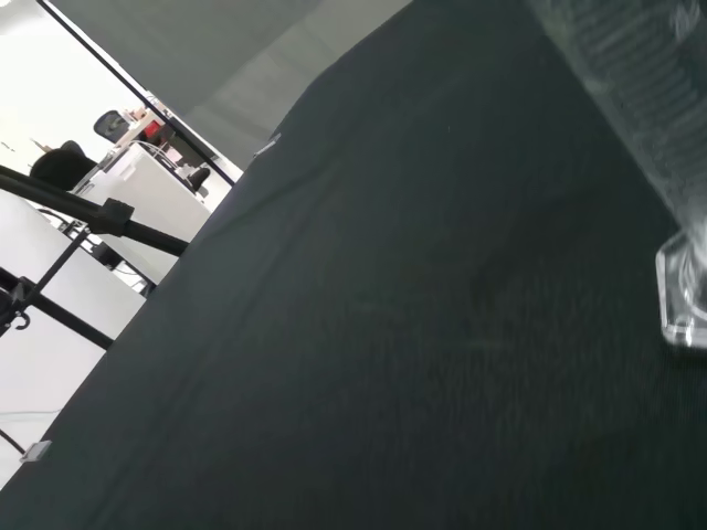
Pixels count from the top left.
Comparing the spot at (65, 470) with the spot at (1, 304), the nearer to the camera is the spot at (65, 470).
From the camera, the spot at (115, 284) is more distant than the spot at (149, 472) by 275.3 centimeters.
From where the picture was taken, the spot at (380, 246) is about 37.0 centimeters away.
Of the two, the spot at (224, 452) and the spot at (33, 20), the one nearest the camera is the spot at (224, 452).
